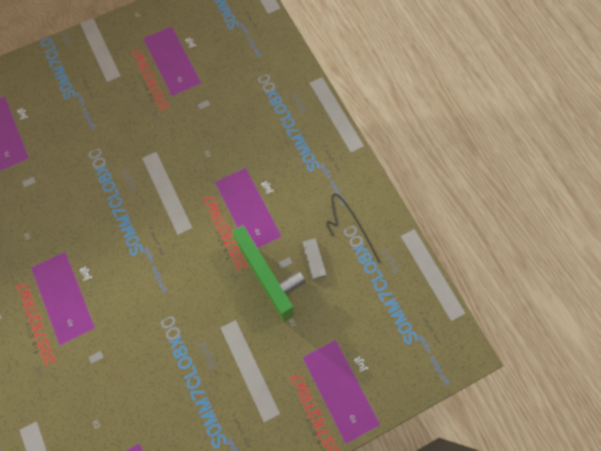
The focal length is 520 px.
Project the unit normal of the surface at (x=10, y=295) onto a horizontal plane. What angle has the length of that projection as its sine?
0°

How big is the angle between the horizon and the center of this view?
72°

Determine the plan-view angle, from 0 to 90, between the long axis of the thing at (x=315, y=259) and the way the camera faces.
15°

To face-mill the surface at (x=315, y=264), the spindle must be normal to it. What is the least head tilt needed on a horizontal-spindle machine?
89°

